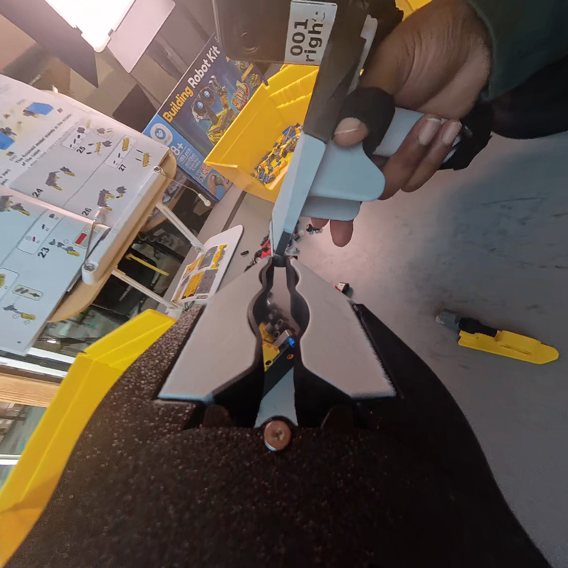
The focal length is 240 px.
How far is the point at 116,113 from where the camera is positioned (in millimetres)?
1400

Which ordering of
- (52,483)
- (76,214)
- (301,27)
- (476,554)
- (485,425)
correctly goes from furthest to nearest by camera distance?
(52,483) > (76,214) > (301,27) > (485,425) > (476,554)

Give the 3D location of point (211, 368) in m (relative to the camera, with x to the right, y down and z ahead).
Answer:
(-0.022, 0.025, 0.071)

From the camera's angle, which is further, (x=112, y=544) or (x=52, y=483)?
(x=52, y=483)

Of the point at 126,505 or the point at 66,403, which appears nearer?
the point at 126,505

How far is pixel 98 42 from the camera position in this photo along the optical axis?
1.713 feet

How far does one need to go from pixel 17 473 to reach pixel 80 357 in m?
0.158

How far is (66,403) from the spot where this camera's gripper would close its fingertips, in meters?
0.465

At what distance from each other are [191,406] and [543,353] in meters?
0.166

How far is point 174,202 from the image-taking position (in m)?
1.674

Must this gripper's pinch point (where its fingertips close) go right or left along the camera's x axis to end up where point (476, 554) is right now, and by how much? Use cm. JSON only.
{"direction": "right", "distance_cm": 3.0}

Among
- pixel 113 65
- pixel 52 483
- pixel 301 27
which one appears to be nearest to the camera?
pixel 301 27

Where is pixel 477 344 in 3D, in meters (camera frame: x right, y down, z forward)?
(0.112, 0.035, 0.139)

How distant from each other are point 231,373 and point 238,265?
13.56 inches

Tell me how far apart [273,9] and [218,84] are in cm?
53.4

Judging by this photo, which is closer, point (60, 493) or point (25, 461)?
point (60, 493)

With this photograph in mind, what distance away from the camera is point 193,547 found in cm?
3.8

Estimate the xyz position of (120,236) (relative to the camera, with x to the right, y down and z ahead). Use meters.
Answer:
(-0.230, -0.067, 0.335)

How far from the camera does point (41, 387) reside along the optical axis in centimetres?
181.2

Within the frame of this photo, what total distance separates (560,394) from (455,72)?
0.619ft

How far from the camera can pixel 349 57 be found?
12.0cm

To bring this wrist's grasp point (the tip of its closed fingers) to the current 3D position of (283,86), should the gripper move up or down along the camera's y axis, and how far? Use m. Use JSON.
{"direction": "up", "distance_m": 0.372}

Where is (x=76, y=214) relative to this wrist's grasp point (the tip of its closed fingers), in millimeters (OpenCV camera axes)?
(-278, -79, 166)

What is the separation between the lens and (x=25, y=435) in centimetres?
334.0

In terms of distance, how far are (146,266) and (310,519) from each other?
2457 mm

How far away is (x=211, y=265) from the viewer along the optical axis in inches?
17.97

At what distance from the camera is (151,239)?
1.796 metres
